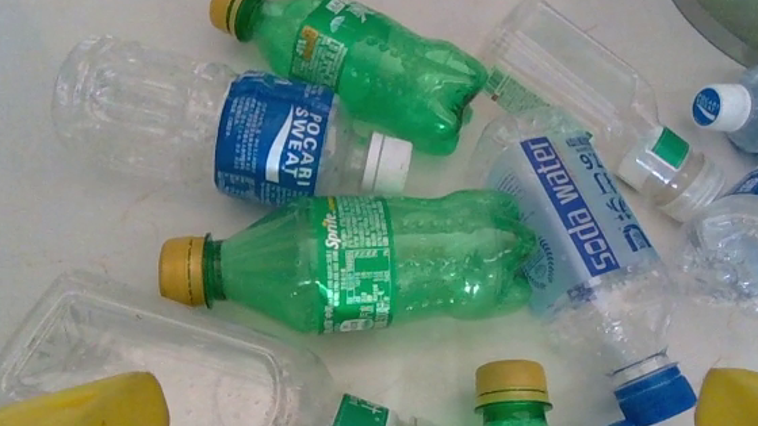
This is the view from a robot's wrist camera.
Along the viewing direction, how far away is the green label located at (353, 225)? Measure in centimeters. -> Around 21.7 cm.
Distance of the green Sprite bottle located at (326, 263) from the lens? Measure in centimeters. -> It's 21.0 cm away.
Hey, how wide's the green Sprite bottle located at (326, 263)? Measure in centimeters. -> It measures about 5.6 cm.
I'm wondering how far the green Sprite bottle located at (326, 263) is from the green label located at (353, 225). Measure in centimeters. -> roughly 1.9 cm
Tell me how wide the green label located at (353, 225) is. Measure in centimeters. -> My estimate is 3.0 cm.
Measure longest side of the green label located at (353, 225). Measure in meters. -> 0.056 m.
